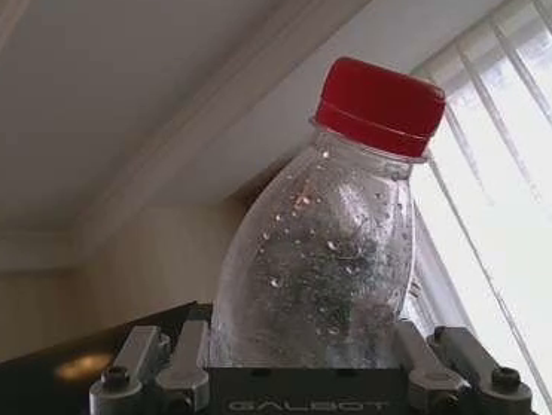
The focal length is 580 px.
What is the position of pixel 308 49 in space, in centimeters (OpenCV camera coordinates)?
(13.0, -62.5, 228.2)

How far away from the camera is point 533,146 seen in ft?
8.315

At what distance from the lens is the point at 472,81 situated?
2.718m

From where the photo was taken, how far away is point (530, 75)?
2.546 m

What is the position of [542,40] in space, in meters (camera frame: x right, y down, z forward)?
(1.158, -0.727, 2.520)

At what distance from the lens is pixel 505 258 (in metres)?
2.604

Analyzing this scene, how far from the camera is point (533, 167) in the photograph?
2.532m

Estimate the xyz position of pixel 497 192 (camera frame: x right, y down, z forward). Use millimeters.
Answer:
(997, -69, 2637)

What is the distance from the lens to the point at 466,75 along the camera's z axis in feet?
9.019

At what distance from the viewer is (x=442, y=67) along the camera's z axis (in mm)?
2831

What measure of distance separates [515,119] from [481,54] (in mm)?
360

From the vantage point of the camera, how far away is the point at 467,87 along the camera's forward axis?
2.743m

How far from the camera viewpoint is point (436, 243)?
2832 millimetres
